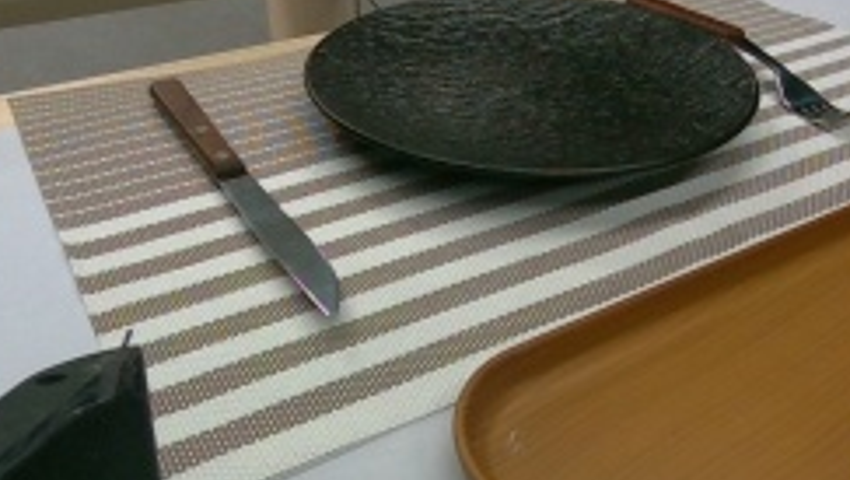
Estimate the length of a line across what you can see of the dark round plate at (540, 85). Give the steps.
Real span ≈ 20.2 cm
Opposite edges: (309, 85), (753, 85)
Apparent span = 753 − 309 = 444 px
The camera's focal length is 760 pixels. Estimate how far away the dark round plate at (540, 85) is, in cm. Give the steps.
Depth = focal length × real span ÷ apparent span = 760 × 20.2 ÷ 444 = 34.6 cm
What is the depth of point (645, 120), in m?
0.35
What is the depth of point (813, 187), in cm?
32.3
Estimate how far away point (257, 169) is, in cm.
32.2
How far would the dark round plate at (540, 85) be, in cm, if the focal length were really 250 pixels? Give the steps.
Depth = focal length × real span ÷ apparent span = 250 × 20.2 ÷ 444 = 11.4 cm
